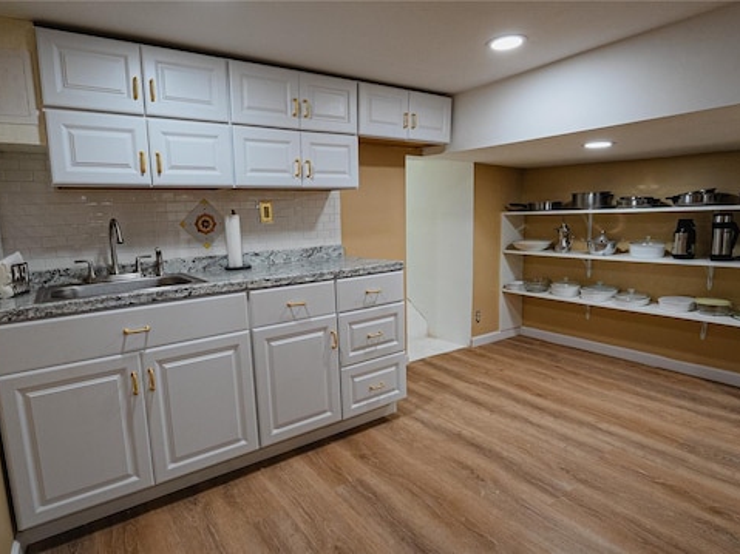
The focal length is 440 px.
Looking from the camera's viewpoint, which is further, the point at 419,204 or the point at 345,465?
the point at 419,204

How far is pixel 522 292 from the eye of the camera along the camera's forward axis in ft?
13.5

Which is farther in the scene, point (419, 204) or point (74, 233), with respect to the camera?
point (419, 204)

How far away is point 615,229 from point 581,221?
30cm

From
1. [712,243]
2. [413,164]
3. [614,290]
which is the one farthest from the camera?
[413,164]

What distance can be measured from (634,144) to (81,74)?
306 centimetres

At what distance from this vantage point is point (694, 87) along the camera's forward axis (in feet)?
6.37

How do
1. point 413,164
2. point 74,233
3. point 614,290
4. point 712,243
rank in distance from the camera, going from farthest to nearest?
point 413,164 → point 614,290 → point 712,243 → point 74,233

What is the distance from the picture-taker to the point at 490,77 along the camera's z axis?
8.88 ft

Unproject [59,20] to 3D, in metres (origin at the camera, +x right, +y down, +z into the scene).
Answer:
(-1.29, -1.06, 1.87)

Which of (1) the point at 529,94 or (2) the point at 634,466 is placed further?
(1) the point at 529,94

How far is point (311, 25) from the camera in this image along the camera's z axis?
1.96m

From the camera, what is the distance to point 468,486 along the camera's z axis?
2.04 m

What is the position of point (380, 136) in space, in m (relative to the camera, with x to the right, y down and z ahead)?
(0.07, -0.90, 2.84)

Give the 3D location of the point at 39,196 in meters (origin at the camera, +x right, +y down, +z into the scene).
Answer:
(-1.57, -0.38, 2.14)

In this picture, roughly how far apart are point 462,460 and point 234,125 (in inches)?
82.0

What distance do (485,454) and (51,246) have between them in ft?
7.90

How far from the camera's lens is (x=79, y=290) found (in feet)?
7.04

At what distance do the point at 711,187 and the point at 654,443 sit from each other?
199 cm

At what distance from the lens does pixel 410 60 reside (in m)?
2.41

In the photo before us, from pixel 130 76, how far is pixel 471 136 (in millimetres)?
2030

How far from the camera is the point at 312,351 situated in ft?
7.62

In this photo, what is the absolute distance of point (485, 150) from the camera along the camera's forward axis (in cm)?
308
